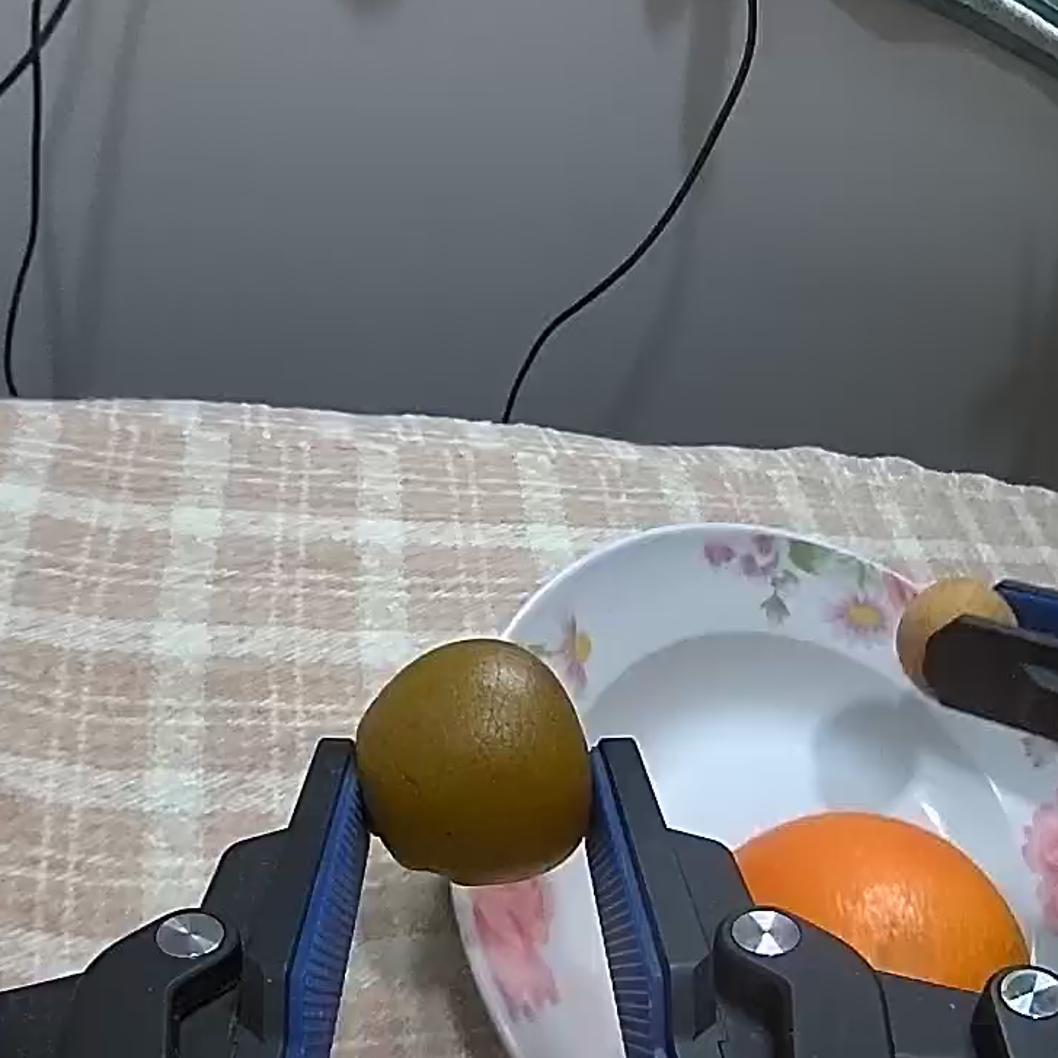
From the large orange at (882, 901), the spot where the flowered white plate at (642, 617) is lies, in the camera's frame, 0.8 inches left, 1.3 inches up and 3.8 inches forward.
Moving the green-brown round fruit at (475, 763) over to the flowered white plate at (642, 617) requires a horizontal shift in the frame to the right.
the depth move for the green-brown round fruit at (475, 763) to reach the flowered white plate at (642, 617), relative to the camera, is farther
